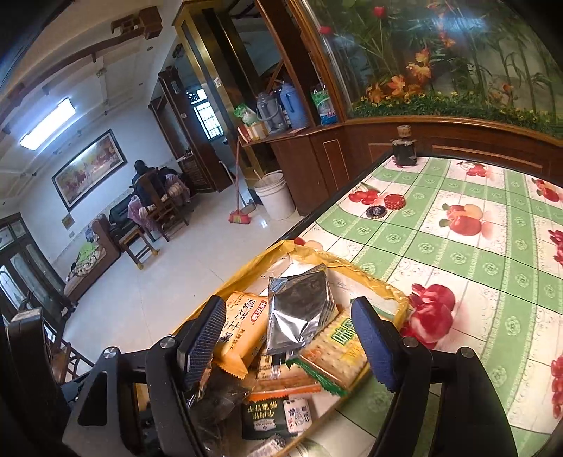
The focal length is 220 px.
What is the distance between the camera and the orange packet at x=243, y=327, in inches? No need to be exact. Return JSON.
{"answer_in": 8}
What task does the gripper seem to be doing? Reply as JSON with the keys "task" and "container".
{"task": "picking up or placing packets", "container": "open box"}
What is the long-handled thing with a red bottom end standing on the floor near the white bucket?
It looks like a broom.
Can you tell me which is farther away, the point at x=126, y=216 or the dark jar at x=405, y=151? Return JSON.
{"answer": "point at x=126, y=216"}
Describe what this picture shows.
A two-fingered gripper is held over an open box of packaged items on a table with a green and white fruit-patterned cover, in a tiled room with wooden furniture and a framed picture on the wall.
I'd like to know which is nearer the camera: the green-edged cracker packet at x=338, y=348 or the point at x=203, y=286. Return JSON.
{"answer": "green-edged cracker packet at x=338, y=348"}
